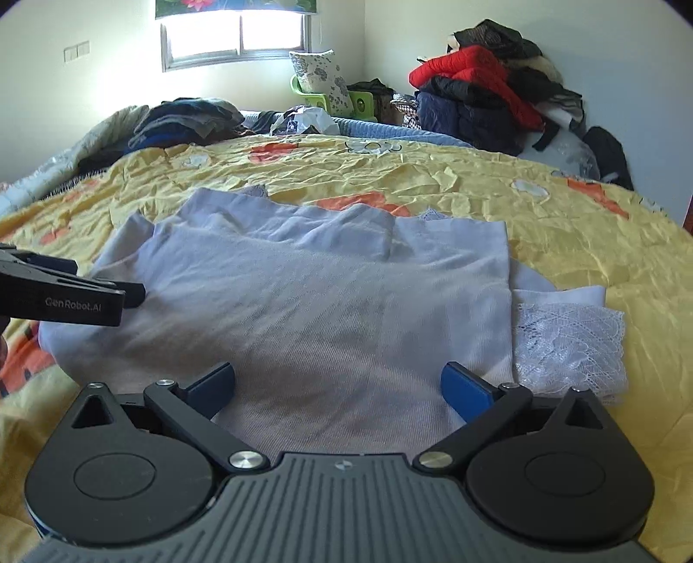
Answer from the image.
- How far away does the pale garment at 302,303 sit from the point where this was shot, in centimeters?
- It's about 18.6 cm away.
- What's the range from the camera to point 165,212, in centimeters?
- Around 33.1 cm.
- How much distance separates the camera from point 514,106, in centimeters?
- About 112.3 cm from the camera.
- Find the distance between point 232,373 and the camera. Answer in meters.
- Somewhere near 0.138 m.
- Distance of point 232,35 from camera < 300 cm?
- yes
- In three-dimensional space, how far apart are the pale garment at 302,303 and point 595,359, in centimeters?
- About 17.0 cm, straight-line.
